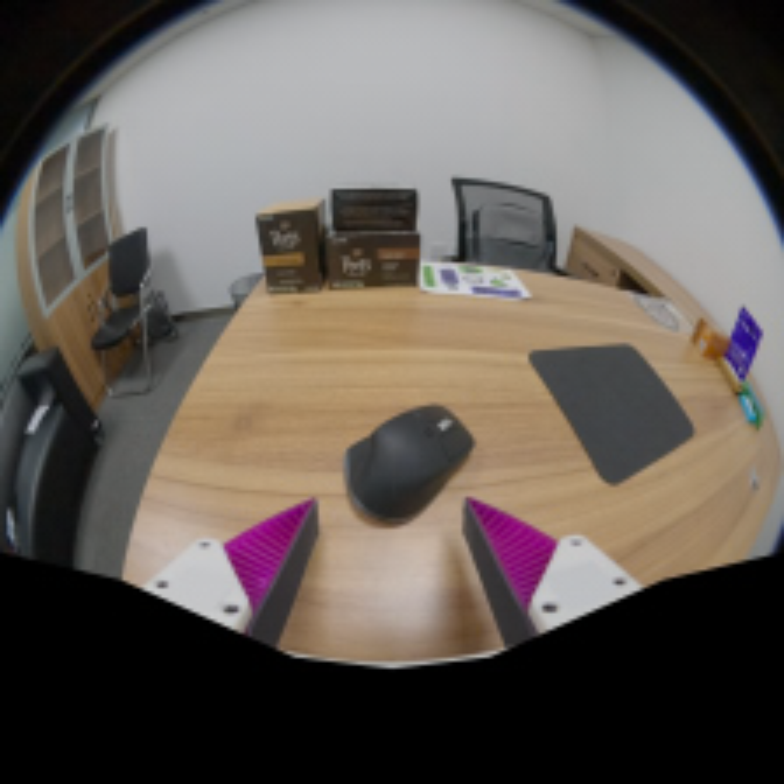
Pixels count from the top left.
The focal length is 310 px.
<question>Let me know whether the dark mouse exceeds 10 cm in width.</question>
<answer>No</answer>
